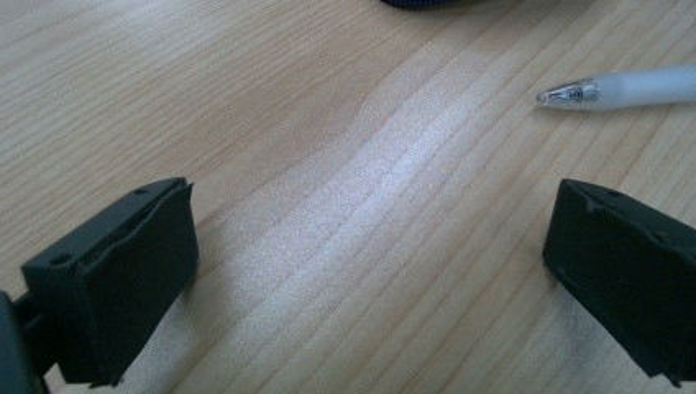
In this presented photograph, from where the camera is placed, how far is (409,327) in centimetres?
8.9

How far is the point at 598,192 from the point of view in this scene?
0.244ft

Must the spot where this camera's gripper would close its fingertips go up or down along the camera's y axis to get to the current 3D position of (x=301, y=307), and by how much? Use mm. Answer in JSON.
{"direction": "down", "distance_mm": 21}

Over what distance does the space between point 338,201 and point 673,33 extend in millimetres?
139

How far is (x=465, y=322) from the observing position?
0.090 meters

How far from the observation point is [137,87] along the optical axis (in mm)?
117

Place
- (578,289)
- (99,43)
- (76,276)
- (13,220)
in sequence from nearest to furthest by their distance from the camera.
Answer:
(76,276)
(578,289)
(13,220)
(99,43)

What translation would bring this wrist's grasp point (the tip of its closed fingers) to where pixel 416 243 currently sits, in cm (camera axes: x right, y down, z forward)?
(0.9, 0.5, -1.6)

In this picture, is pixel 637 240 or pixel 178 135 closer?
pixel 637 240

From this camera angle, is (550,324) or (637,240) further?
(550,324)

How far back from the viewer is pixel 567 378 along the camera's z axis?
0.279ft

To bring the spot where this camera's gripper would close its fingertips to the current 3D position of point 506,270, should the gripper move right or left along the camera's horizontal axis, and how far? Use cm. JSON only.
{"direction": "right", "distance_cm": 3.3}

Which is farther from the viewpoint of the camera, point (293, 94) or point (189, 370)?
point (293, 94)

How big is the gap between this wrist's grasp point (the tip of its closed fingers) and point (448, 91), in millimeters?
49

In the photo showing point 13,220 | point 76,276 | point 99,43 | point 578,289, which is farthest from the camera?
point 99,43

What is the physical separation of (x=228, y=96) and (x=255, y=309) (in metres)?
0.068

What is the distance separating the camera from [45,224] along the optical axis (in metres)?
0.098

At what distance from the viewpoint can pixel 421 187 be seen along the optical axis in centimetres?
10.4

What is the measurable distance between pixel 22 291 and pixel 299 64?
10.1 centimetres

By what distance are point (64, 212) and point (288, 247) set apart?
64 millimetres

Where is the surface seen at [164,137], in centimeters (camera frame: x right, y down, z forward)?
(-5.7, -1.9, 11.0)

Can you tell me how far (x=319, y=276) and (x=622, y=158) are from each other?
99mm

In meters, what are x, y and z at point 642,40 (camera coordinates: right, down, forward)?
(0.107, -0.057, 0.129)

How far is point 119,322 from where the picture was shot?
6.0 cm

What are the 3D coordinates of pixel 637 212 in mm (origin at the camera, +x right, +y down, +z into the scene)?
(55, 3, 67)

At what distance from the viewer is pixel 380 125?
112 mm

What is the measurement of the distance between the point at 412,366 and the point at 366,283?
0.074 feet
